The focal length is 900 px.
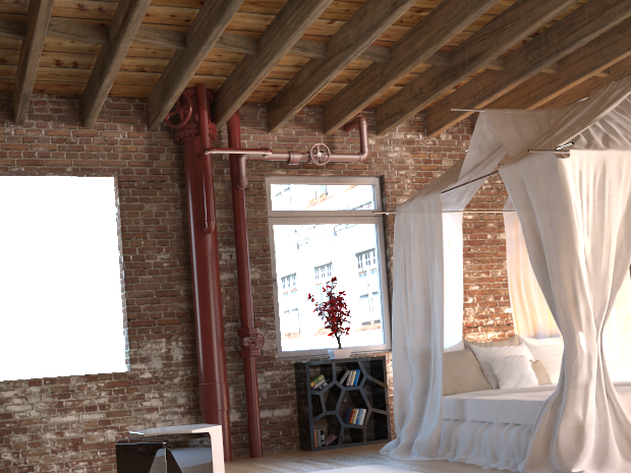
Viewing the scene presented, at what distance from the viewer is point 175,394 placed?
8149 millimetres

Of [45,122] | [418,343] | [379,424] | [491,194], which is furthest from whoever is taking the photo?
[491,194]

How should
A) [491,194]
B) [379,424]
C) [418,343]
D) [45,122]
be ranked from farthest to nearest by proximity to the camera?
[491,194]
[379,424]
[45,122]
[418,343]

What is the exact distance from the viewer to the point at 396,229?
7.72 meters

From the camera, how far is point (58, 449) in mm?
7682

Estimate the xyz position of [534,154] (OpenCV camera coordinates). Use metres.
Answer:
(1.44, -0.54, 6.00)

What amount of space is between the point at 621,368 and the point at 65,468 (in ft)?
16.3

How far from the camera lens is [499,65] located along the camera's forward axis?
821 centimetres

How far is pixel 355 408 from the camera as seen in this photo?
8.51 m

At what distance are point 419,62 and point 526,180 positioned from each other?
1.79 m

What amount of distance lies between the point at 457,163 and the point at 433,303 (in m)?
1.45

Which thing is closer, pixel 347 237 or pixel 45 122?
pixel 45 122

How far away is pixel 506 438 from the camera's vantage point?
20.4 ft

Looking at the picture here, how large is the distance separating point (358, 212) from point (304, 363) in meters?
1.75

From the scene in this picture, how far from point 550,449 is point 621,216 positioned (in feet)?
5.29

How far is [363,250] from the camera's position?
9.20 m

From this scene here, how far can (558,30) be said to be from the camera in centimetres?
759

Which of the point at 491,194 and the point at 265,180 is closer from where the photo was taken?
the point at 265,180

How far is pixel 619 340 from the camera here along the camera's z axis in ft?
25.7

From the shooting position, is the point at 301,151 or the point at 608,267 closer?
the point at 608,267

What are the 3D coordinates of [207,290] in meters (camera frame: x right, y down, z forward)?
(-0.97, 0.49, 8.10)

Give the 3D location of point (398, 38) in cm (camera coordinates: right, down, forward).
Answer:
(68, -162, 762)

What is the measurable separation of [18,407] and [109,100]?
2.86m
